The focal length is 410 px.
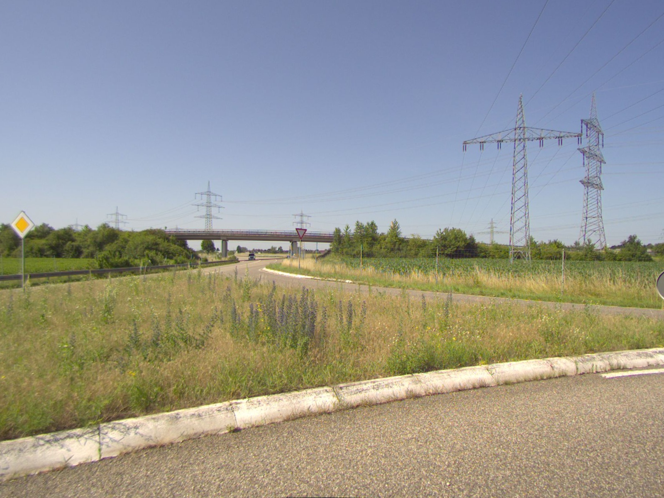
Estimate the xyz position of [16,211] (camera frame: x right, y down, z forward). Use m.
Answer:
(-9.25, -1.07, 11.80)

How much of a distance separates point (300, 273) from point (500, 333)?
1944 centimetres

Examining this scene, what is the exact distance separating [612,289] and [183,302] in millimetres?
14885

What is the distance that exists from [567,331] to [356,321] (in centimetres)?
314

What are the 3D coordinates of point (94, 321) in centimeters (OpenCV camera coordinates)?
(-386, 113, 655)

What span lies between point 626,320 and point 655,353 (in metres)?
1.63

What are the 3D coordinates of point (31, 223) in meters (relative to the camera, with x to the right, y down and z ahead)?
(-8.79, -0.72, 11.78)

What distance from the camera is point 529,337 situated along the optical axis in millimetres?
5951

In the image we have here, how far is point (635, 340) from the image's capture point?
20.4ft

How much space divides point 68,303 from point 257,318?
15.4 feet

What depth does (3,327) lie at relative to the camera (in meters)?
6.01

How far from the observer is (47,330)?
631 centimetres

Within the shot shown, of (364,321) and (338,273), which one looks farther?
(338,273)

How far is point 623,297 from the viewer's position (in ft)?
46.2

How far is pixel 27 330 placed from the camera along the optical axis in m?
5.97

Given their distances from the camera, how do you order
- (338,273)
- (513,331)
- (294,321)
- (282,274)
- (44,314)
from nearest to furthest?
(294,321) → (513,331) → (44,314) → (338,273) → (282,274)

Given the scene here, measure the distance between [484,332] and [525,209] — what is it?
3056 inches

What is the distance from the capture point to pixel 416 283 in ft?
61.4

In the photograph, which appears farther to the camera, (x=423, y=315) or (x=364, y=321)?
(x=423, y=315)

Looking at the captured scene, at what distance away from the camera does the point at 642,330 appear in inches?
269

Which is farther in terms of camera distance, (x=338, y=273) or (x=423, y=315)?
(x=338, y=273)

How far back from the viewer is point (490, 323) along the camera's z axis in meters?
6.69

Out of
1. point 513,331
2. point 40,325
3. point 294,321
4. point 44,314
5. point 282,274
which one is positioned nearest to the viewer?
point 294,321
